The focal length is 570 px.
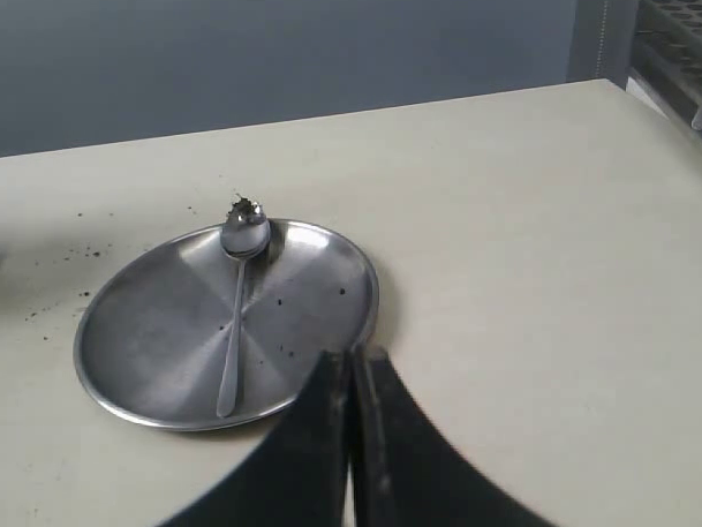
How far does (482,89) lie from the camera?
912mm

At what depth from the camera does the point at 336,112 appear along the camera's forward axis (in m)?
0.906

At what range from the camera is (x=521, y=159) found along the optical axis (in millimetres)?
556

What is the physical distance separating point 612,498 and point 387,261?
8.90 inches

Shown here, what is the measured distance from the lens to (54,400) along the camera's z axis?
0.374 metres

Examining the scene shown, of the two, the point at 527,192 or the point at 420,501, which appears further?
the point at 527,192

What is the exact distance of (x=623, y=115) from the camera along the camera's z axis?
607mm

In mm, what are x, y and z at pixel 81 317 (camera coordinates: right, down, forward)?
(-204, 41, 437)

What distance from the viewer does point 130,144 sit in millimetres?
680

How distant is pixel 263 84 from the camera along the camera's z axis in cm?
86.6

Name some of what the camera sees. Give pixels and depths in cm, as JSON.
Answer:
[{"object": "round steel plate", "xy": [138, 352], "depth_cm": 38.8}, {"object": "spoon", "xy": [234, 313], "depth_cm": 41.1}]

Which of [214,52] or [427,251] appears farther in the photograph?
[214,52]

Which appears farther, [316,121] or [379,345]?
[316,121]

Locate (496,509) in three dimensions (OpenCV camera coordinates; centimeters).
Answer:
(1.6, 2.7, 6.5)

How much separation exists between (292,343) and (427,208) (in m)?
0.193

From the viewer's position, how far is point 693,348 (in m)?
0.352

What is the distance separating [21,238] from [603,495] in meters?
0.518

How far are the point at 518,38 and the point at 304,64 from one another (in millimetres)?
333
